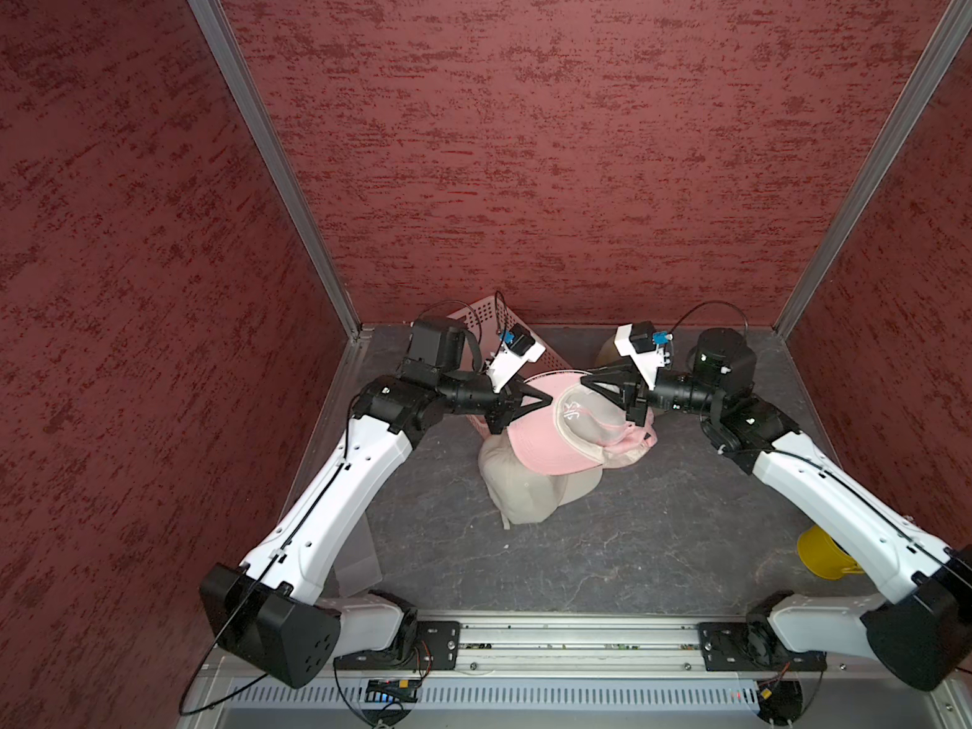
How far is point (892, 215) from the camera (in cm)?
88.9
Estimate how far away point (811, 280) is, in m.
1.121
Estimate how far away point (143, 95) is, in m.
0.623
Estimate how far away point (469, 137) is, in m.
0.874
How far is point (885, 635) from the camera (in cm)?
44.3
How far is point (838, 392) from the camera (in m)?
1.049
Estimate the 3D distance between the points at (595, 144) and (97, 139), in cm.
74.2
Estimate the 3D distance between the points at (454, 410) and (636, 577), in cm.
49.4
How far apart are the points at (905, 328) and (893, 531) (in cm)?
58.1
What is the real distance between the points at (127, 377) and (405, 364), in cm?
38.4
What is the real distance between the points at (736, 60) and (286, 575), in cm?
98.0
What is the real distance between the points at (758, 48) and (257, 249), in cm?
97.3
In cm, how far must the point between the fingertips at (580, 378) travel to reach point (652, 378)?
11.1
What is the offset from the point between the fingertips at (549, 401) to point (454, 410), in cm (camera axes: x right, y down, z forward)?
-12.8, 0.6, -8.9
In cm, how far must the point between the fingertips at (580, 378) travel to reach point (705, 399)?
18.1
